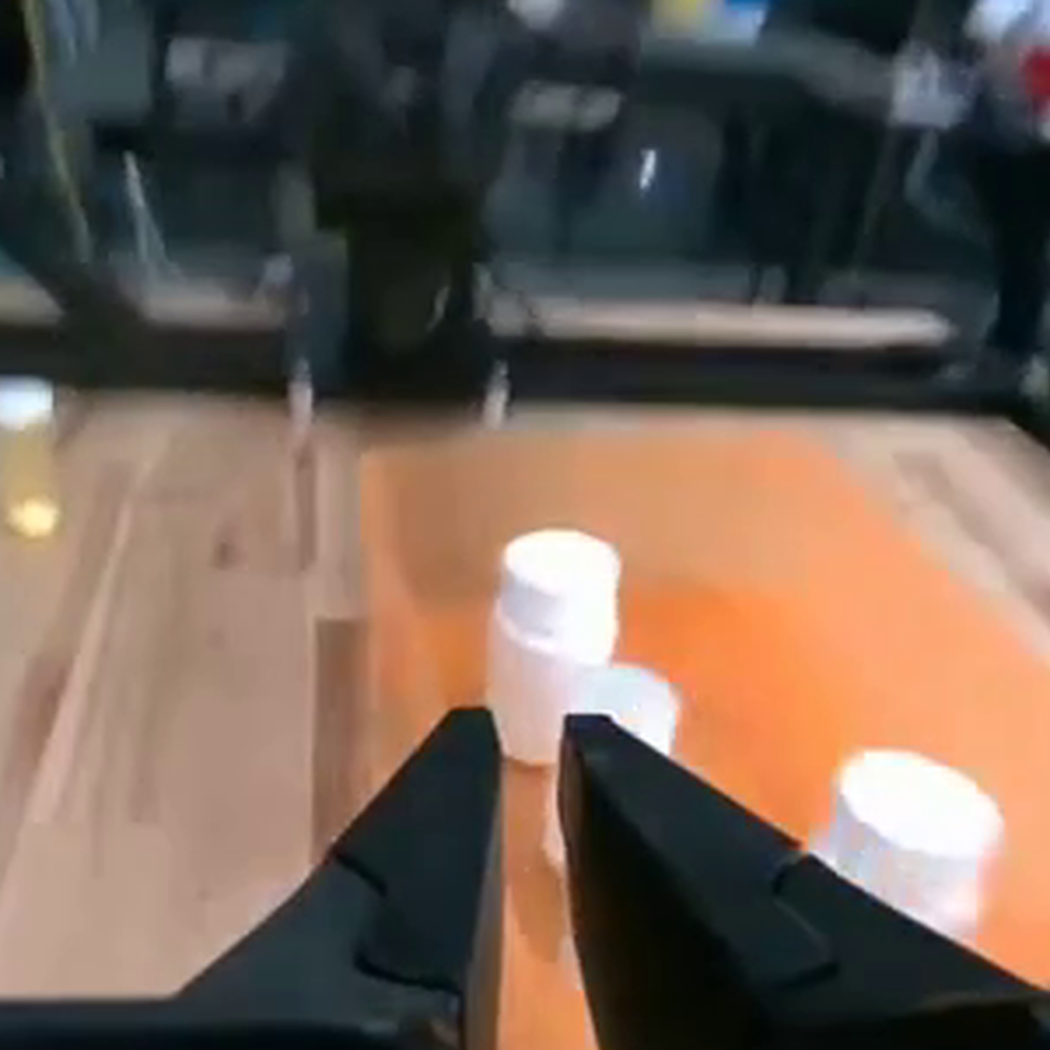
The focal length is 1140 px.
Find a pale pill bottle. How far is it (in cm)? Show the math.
Location: (15, 404)
Edges: (18, 378), (24, 536)
Size in the image = sqrt((24 - 18)**2 + (536 - 378)**2) = 158 px
Actual size ~ 6.7 cm
Depth = focal length * actual size / size in the image = 1140 * 6.7 / 158 = 48.3 cm
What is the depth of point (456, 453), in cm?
43.3
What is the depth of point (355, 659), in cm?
42.8
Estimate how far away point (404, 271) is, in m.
0.60
